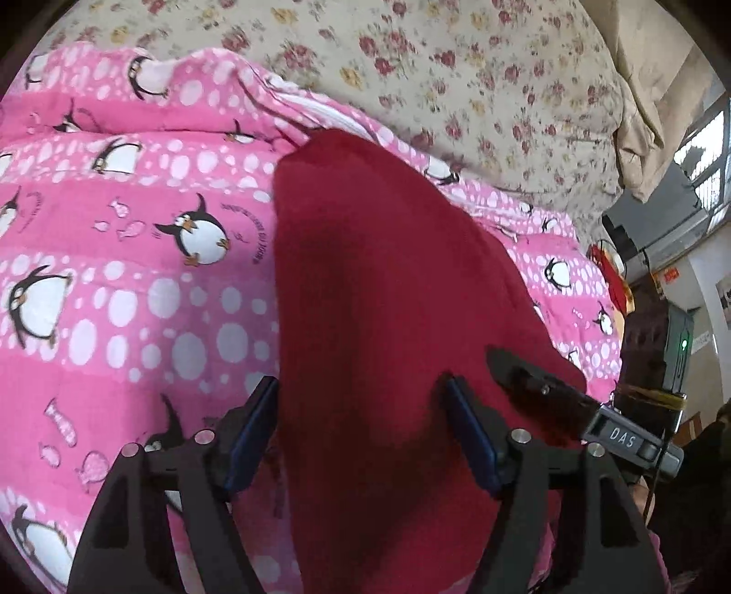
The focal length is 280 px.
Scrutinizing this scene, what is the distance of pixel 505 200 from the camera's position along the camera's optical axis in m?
0.341

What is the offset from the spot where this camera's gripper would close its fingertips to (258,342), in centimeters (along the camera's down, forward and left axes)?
(-1.7, 0.7, 5.5)

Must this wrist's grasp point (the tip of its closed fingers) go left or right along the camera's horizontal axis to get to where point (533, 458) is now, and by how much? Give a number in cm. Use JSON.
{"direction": "right", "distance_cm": 4.7}

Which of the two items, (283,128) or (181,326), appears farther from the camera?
(283,128)

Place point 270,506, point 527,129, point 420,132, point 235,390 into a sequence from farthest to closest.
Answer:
point 527,129, point 420,132, point 235,390, point 270,506

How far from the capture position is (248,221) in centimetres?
17.1

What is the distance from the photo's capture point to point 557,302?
0.349 meters

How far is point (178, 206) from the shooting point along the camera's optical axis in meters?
0.151

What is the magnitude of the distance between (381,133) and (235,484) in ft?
0.915

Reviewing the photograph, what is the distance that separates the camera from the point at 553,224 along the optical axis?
0.393m

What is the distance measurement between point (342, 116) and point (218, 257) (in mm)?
161

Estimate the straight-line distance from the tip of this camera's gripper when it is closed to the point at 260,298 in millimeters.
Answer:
74

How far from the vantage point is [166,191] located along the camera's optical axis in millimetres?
151

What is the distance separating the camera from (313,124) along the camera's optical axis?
0.201 m

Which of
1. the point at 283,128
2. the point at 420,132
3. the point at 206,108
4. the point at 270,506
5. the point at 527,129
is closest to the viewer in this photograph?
the point at 270,506

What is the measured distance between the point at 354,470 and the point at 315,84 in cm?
28.1

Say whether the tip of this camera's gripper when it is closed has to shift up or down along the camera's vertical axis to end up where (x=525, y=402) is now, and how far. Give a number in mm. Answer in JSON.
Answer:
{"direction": "down", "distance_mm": 19}

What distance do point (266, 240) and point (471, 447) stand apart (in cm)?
16.2

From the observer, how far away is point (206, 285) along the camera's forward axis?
13.7cm

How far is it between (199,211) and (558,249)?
48.2 centimetres

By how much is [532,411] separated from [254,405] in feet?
0.461

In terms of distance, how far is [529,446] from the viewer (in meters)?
0.065

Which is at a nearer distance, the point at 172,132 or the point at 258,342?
the point at 258,342

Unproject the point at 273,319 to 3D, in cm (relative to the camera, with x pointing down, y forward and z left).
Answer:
(0.7, 14.8, 5.0)

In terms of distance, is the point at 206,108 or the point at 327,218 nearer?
the point at 327,218

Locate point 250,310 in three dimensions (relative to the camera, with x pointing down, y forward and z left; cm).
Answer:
(0.2, 14.3, 6.2)

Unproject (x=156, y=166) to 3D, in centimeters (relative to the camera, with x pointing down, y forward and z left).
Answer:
(-11.2, 15.6, 16.6)
